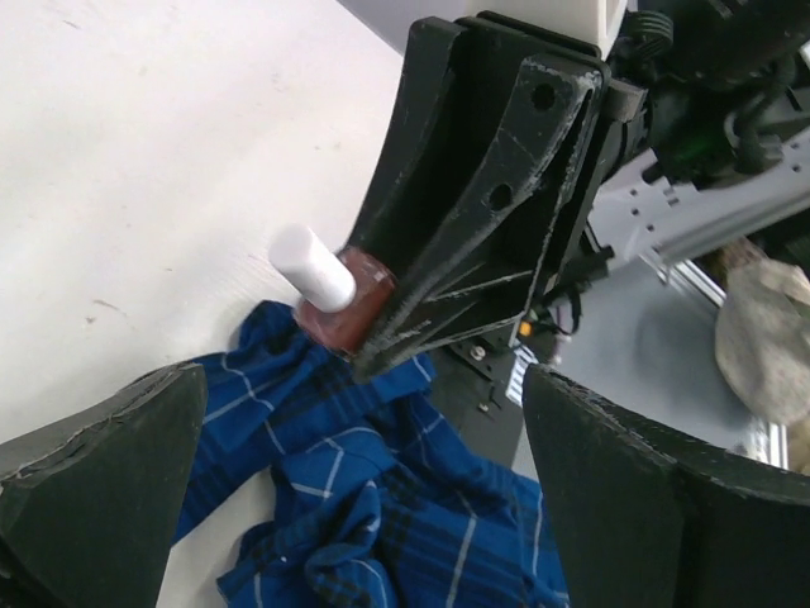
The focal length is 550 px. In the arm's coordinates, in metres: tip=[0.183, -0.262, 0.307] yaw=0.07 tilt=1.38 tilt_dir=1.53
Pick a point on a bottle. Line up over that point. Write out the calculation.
Bottle: at (342, 281)
Going straight down, the gripper lands at: (158, 503)
Offset right in the picture: about -0.002 m
Offset up in the picture: about 0.033 m
Picture right, in the arm's axes = (cos(yaw), sin(yaw)) = (cos(0.07), sin(0.07)) = (0.998, 0.070)
Picture up, in the arm's axes = (-sin(yaw), cos(yaw)) = (-0.070, 0.998)
Move = offset right * picture right + offset up * picture up = -0.002 * (0.998, 0.070) + 0.033 * (-0.070, 0.998) = (-0.004, 0.033) m
Target = tip + move = (0.183, -0.262) + (-0.004, 0.033) = (0.179, -0.229) m
Length of the move = sqrt((-0.004)^2 + 0.033^2) = 0.033 m
Lined up before moving (within 0.02 m)? 0.033 >= 0.02, so no
